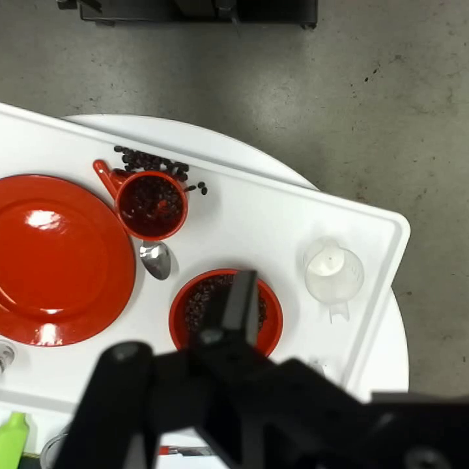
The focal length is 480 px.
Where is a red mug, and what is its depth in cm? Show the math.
Location: (151, 227)
Opposite edges: (114, 207), (172, 178)
Span in the image = √((172 − 114)² + (207 − 178)²) = 65 px
Real span ≈ 8.2 cm
Distance = focal length × real span ÷ span in the image = 480 × 8.2 ÷ 65 = 60.6 cm
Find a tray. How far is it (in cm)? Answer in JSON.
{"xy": [3, 141], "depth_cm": 65.1}
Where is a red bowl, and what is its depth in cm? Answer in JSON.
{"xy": [272, 324], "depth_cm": 70.5}
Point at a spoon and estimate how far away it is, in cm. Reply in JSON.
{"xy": [154, 253], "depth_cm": 68.8}
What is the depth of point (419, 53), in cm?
141.0
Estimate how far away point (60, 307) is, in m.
0.710
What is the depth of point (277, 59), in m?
1.392
